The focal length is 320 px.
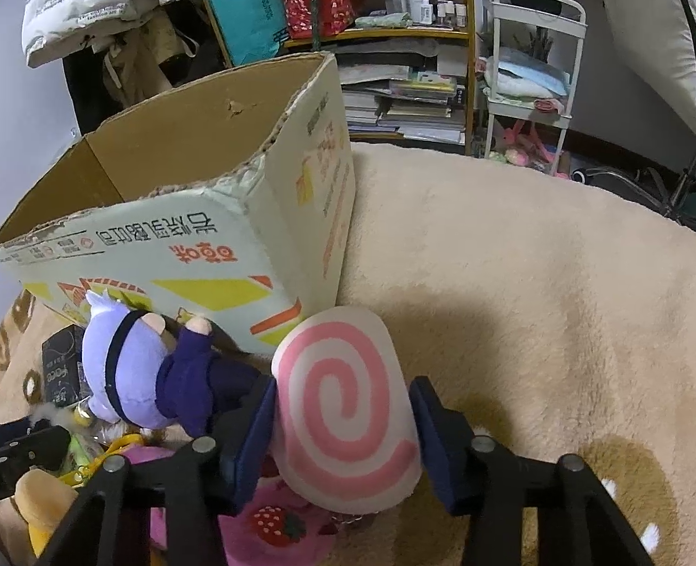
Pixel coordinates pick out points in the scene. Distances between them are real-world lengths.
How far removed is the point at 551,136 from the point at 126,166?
1116 millimetres

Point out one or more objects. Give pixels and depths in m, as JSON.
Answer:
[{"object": "white cart", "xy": [531, 78], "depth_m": 0.504}, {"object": "carpet", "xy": [578, 295], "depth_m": 0.161}, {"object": "pink-and-white swirl cushion", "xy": [345, 414], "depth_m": 0.099}]

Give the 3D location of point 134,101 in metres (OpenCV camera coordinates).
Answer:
(-0.654, -0.576, 0.704)

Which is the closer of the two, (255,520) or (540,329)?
(255,520)

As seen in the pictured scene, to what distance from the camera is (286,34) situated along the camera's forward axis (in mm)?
657

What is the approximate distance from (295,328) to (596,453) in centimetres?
16.4

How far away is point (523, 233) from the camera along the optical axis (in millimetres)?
196

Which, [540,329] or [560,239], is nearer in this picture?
[540,329]

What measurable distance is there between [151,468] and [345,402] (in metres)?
0.07

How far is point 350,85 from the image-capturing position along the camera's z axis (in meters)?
0.78

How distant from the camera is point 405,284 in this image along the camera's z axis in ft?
0.61

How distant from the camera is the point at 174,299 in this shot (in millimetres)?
128

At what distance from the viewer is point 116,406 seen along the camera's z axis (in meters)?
0.12

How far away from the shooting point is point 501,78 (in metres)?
0.52

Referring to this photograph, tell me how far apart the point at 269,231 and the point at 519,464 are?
98mm

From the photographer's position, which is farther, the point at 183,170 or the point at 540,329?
the point at 183,170

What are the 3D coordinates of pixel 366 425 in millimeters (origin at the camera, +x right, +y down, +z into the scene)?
(6, 46, 96)

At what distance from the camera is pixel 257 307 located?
125 mm
